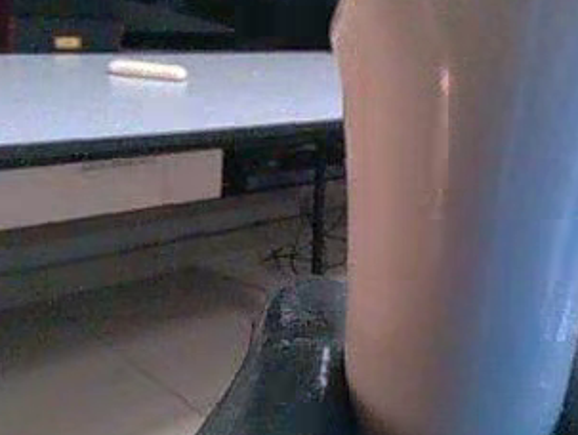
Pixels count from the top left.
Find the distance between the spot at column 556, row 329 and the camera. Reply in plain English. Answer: It's roughly 5.8 centimeters from the lens.
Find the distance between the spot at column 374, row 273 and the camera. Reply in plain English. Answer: It's roughly 6.0 centimeters from the lens.
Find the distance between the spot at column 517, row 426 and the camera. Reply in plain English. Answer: It's roughly 6.2 centimeters from the lens.
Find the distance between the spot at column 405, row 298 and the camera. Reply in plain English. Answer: It's roughly 5.9 centimeters from the lens.
